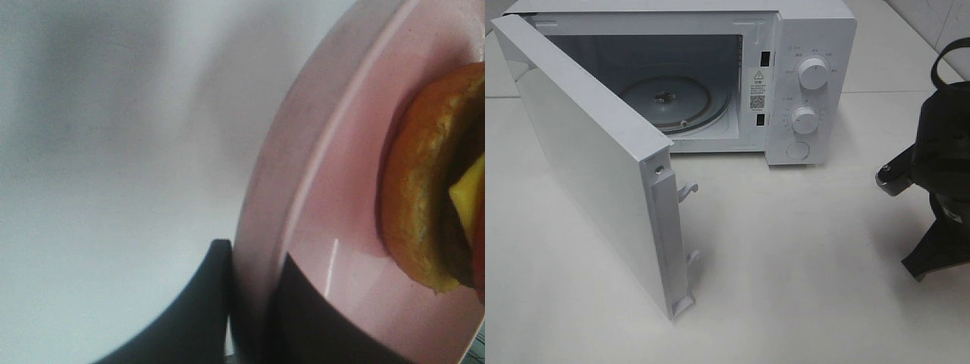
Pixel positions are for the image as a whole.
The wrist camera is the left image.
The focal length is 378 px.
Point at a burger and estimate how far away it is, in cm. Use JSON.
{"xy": [432, 182], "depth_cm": 14.9}
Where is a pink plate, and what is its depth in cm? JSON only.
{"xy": [334, 227], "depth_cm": 14.9}
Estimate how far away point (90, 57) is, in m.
0.156
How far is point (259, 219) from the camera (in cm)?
9.4
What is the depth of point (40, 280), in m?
0.164
